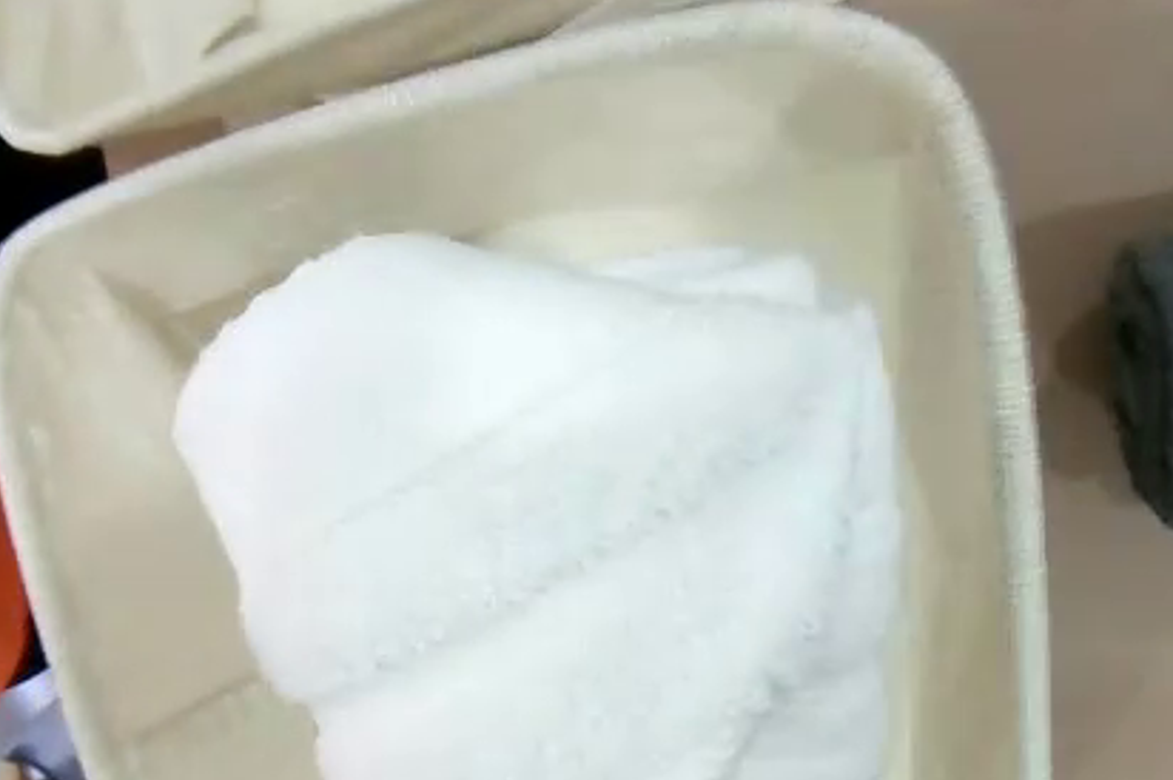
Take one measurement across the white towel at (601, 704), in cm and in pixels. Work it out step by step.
True span ≈ 6.0 cm
Edges: (308, 704), (884, 704)
Span in pixels = 884 - 308 = 576 px
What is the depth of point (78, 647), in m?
0.236
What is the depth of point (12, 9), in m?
0.213
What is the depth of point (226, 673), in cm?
27.9
